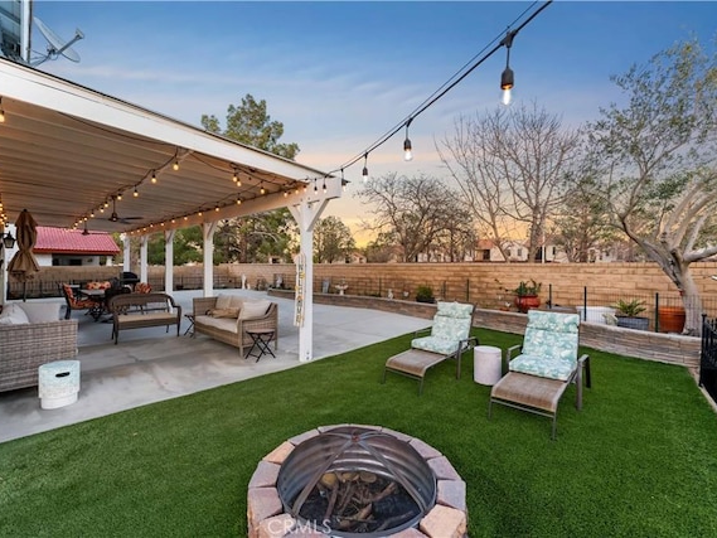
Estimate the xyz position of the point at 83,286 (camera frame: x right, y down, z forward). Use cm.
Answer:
(-980, 63, 1148)

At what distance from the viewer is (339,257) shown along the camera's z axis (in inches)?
876

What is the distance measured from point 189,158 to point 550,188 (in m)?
12.0

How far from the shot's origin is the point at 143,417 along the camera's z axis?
345 centimetres

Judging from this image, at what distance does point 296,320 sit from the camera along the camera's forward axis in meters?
5.76

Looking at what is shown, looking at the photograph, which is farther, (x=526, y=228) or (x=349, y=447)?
(x=526, y=228)

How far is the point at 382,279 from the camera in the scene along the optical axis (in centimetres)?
1285

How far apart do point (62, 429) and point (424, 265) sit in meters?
10.00

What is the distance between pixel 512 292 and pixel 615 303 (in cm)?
227

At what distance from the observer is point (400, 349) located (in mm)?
6311

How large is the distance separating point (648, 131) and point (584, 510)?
8.51 m

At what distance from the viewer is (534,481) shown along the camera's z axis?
2.55 meters

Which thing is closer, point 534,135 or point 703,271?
point 703,271

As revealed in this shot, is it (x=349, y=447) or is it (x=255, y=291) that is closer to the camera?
(x=349, y=447)

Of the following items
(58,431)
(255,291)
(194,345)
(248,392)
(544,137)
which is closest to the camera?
(58,431)

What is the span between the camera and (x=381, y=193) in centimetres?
1634

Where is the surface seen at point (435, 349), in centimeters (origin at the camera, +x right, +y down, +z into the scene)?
(107, 114, 476)

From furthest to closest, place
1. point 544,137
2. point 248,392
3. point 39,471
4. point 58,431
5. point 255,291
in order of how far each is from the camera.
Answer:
point 255,291 → point 544,137 → point 248,392 → point 58,431 → point 39,471

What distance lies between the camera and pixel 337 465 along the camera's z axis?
86.6 inches

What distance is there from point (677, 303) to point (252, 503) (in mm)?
9427

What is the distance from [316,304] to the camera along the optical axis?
13.5 m

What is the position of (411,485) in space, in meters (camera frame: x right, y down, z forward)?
(0.31, 1.28, 1.98)

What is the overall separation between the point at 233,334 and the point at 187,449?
3079 mm
